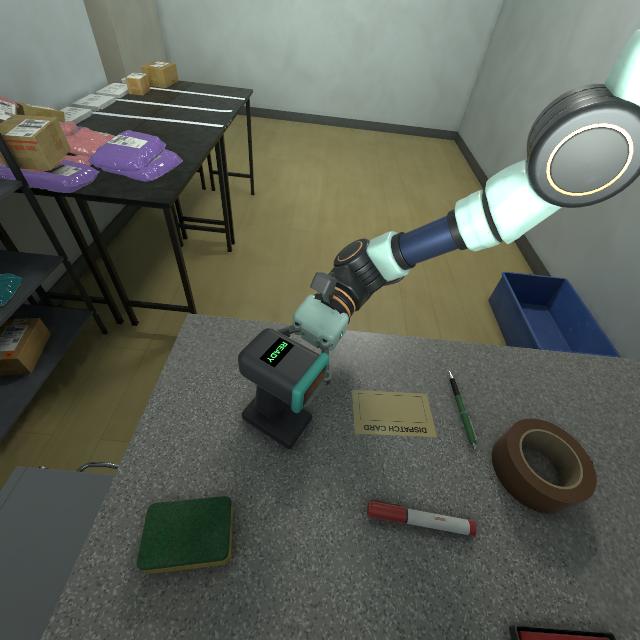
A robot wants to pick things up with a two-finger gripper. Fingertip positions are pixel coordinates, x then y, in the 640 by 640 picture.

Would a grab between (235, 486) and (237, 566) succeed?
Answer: No

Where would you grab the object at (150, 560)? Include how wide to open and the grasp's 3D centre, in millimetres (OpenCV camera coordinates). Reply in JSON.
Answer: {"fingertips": [[185, 581], [195, 495]], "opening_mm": 88, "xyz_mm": [-152, 253, 403]}

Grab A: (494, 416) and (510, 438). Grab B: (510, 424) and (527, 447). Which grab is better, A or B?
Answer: B

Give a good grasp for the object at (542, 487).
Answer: [[551, 478], [579, 519]]

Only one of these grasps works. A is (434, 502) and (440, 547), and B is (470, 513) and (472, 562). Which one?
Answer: A

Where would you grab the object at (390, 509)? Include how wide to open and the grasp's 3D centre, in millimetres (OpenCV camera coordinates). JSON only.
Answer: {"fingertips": [[418, 503], [420, 537]], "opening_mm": 39, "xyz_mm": [127, 256, 440]}

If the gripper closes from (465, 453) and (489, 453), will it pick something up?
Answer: No

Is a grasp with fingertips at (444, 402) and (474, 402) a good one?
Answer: Yes

